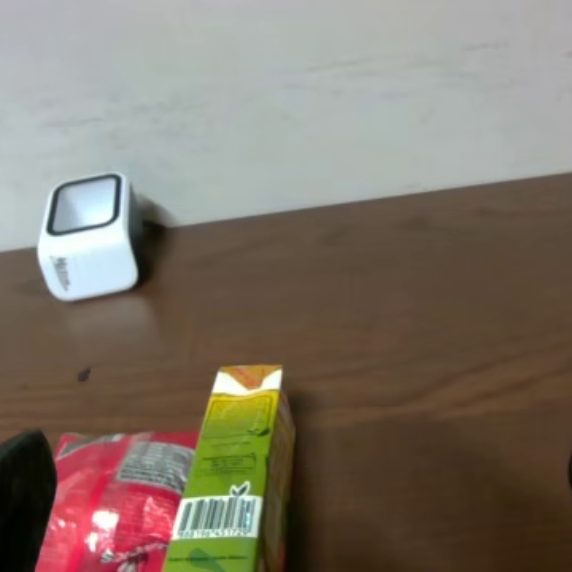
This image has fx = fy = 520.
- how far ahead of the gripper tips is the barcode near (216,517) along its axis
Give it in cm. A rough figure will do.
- 8 cm.
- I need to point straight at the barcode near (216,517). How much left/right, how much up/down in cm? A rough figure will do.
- Left by 4 cm, then down by 11 cm.
